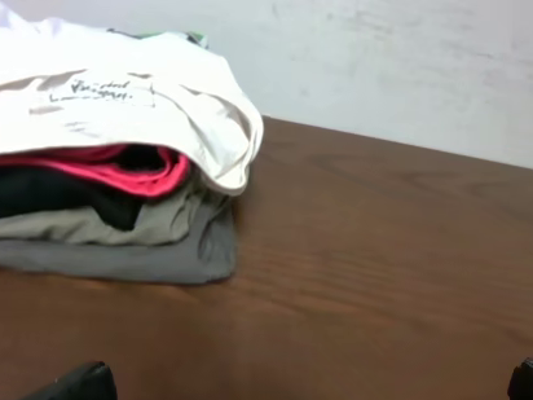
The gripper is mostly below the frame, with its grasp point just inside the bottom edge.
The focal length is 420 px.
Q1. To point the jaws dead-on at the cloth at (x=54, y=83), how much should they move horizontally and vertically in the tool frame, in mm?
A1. left 153 millimetres, up 44 millimetres

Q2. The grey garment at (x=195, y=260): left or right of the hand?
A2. left

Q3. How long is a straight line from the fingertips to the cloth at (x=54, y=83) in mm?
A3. roughly 246 millimetres

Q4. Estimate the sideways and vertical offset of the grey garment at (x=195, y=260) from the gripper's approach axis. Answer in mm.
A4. left 83 millimetres, down 74 millimetres

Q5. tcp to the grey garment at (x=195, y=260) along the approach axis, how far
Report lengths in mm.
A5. roughly 183 millimetres

